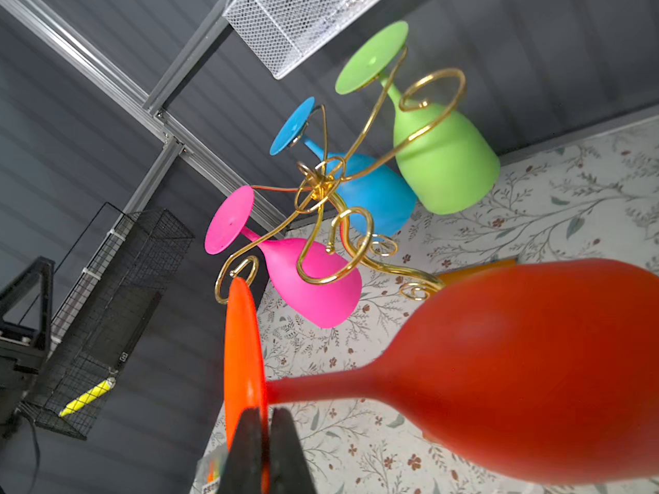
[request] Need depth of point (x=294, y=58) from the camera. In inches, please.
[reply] 17.3 inches
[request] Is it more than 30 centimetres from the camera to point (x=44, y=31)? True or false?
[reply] true
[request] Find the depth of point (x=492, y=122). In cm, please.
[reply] 61.6 centimetres
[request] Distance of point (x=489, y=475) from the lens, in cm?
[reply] 41.3 centimetres
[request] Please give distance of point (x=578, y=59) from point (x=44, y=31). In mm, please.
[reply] 925 millimetres
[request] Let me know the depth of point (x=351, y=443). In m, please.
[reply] 0.525 metres
